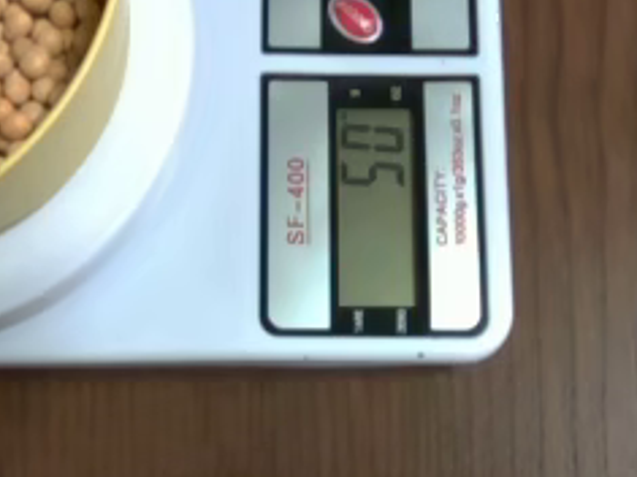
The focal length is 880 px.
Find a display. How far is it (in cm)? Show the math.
Position in the image: (378, 144)
Opposite edges: (376, 109), (376, 307)
Apparent size = 307 - 109 = 198 px
True size ≈ 5.1 cm
Depth = focal length · true size / apparent size = 880 · 5.1 / 198 = 22.7 cm
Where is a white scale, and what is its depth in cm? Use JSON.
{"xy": [269, 231], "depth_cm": 21.6}
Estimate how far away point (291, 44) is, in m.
0.226
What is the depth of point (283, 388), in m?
0.226
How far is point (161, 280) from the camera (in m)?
0.215
